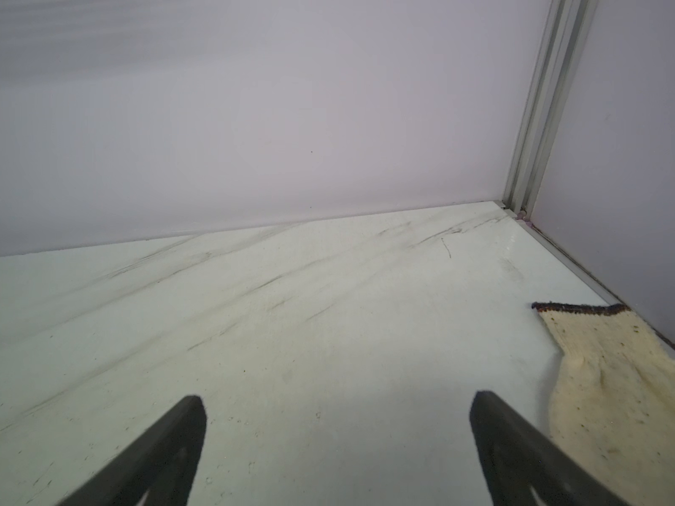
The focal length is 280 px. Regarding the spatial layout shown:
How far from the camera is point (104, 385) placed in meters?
0.227

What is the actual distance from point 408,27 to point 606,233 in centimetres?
31.7

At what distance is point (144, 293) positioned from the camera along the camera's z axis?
311 millimetres

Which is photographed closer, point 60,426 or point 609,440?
point 609,440

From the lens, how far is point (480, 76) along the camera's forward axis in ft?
1.183

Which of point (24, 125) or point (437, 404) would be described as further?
point (24, 125)

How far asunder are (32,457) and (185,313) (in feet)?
0.422

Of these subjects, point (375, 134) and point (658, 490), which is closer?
point (658, 490)

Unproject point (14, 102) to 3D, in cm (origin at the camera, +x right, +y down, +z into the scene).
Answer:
(-38.6, -16.8, 33.0)

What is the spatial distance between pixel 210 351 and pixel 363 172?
29.1 cm

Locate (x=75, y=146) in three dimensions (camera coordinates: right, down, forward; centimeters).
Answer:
(-33.9, -12.9, 36.0)

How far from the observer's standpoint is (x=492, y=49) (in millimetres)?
346

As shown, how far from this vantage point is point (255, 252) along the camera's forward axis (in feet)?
1.167

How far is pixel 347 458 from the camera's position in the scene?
0.586 ft

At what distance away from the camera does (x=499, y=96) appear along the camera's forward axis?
37.5 centimetres

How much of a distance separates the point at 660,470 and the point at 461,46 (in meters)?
0.391

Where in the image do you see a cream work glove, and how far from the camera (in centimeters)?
[618, 394], 19.0 centimeters

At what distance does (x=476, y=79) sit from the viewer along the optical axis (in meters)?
0.362
